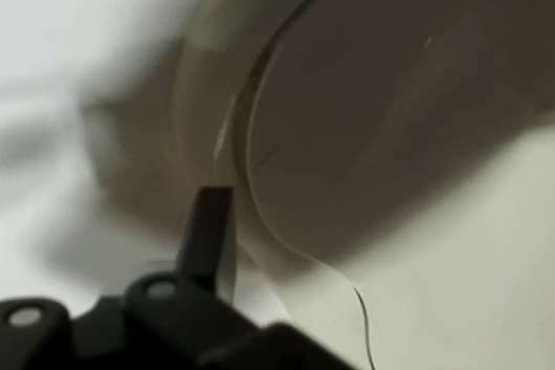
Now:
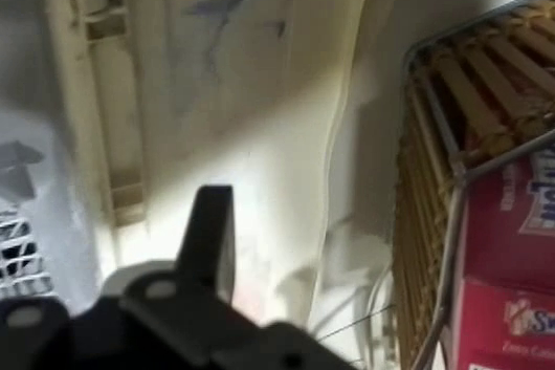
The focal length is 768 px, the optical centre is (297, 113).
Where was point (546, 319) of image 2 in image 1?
out of view
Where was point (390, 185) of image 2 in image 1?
out of view
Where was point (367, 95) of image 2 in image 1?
out of view
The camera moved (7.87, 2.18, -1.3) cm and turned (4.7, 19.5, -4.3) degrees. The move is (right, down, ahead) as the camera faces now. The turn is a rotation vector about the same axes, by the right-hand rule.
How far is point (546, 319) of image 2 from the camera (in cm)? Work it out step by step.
In image 1: out of view, so can't triangulate
Depth by eye ~ 22.4 cm
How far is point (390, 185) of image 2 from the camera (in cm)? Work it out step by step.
In image 1: out of view, so can't triangulate
Depth by eye ~ 42.8 cm
